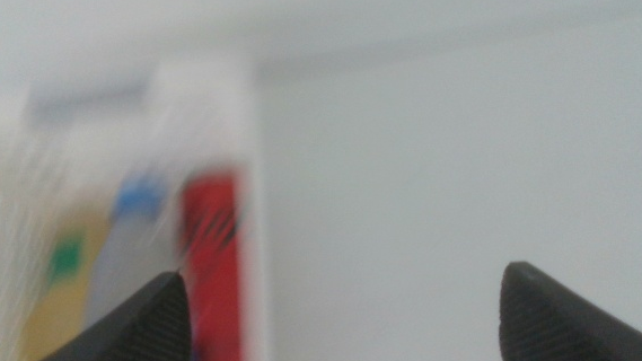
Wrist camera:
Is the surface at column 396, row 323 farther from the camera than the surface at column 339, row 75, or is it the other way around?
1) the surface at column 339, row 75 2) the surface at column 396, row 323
1
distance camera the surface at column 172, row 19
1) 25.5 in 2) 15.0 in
2
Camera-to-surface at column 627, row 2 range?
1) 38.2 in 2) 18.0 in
2
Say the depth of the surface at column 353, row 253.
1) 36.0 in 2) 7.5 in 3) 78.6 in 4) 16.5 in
4
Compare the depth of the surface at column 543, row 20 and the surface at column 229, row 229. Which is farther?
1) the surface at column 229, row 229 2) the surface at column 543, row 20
2
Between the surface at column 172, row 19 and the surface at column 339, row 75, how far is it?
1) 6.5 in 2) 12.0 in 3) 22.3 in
1
